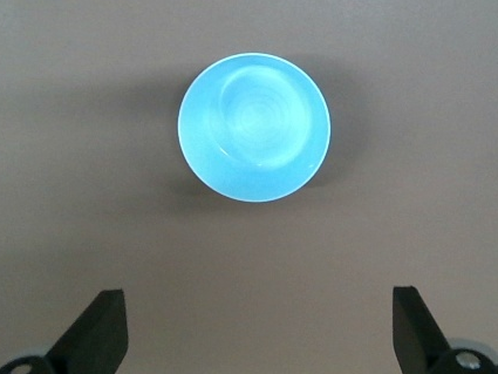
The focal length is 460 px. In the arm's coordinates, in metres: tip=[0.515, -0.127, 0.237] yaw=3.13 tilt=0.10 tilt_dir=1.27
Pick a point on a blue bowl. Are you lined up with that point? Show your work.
Blue bowl: pixel (254, 127)
Going straight down, the gripper lands at: (282, 139)
Error right in the picture: about -0.024 m
Error up in the picture: about 0.012 m
Picture right, in the arm's axes = (cos(yaw), sin(yaw)) = (cos(3.13), sin(3.13)) = (-1.000, 0.012)
Picture up, in the arm's axes = (-sin(yaw), cos(yaw)) = (-0.012, -1.000)
Move = error right * picture right + error up * picture up = -0.024 * (-1.000, 0.012) + 0.012 * (-0.012, -1.000) = (0.024, -0.012) m
Target = tip + move = (0.515, -0.127) + (0.024, -0.012) = (0.539, -0.139) m
Distance to move = sqrt(0.024^2 + (-0.012)^2) = 0.027 m
Lined up (within 0.02 m)? 0.027 >= 0.02, so no
